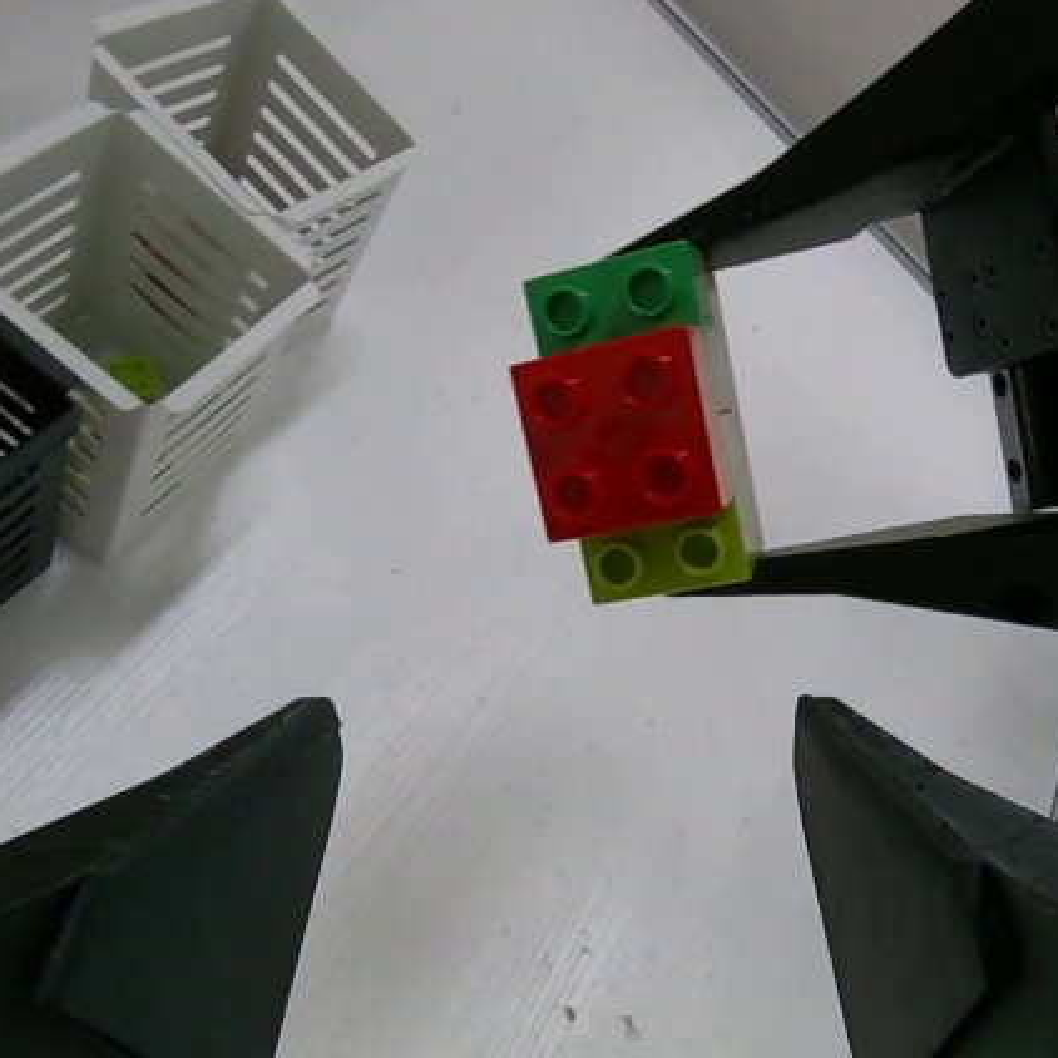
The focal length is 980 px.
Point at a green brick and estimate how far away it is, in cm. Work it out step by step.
Pixel: (650, 289)
Edge pixels: (529, 313), (707, 282)
Span in pixels = √((707 - 529)² + (313 - 282)²) = 181 px
Physical span ≈ 3.3 cm
Depth = focal length · physical span / span in pixels = 980 · 3.3 / 181 = 17.9 cm
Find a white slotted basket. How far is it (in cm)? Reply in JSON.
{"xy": [86, 231], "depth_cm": 33.0}
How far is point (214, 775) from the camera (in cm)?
10.9
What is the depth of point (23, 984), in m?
0.070
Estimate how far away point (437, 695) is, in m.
0.395
